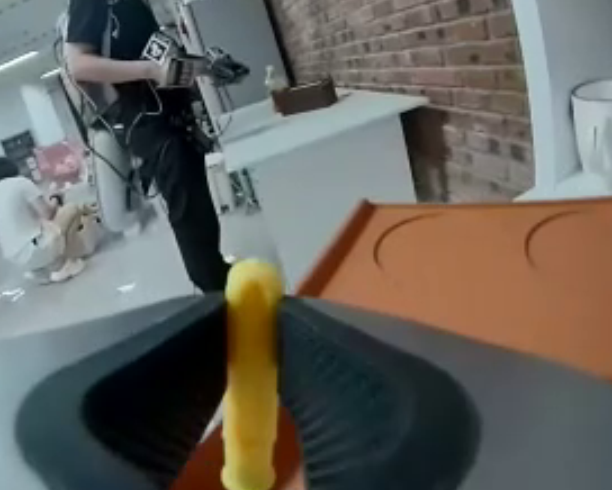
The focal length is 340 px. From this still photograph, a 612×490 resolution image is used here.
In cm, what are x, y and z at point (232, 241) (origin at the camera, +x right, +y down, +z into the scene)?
(-44.7, -1.1, 210.5)

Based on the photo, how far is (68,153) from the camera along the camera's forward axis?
3.21m

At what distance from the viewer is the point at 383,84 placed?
1153 mm

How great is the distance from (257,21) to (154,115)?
4.610ft

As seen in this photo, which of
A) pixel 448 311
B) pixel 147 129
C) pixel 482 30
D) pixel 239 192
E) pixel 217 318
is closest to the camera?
pixel 217 318

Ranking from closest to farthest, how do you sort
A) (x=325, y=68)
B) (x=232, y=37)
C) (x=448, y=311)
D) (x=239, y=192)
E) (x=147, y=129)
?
(x=448, y=311) < (x=147, y=129) < (x=325, y=68) < (x=232, y=37) < (x=239, y=192)

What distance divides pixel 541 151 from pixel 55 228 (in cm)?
255.0

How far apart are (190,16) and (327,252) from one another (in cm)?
219.6

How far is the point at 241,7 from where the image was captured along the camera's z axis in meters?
1.81

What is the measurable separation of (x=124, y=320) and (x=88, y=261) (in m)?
2.72

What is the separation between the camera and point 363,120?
92.9 centimetres

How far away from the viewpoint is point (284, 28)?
189.1 centimetres

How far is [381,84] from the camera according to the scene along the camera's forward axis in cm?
117.2

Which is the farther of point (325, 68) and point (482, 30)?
point (325, 68)

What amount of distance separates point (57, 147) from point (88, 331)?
4250mm

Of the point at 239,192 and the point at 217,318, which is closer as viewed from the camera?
the point at 217,318

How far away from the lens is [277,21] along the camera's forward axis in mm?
1956

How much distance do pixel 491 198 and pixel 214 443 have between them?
95.4 cm

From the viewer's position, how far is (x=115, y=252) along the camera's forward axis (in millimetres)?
2330

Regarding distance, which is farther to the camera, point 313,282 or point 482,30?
point 482,30

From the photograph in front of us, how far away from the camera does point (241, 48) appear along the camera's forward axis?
1925mm

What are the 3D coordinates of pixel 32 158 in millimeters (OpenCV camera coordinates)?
(-3147, -810, 3115)

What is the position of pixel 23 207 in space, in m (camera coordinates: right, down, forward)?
(-1.905, -0.131, 1.880)
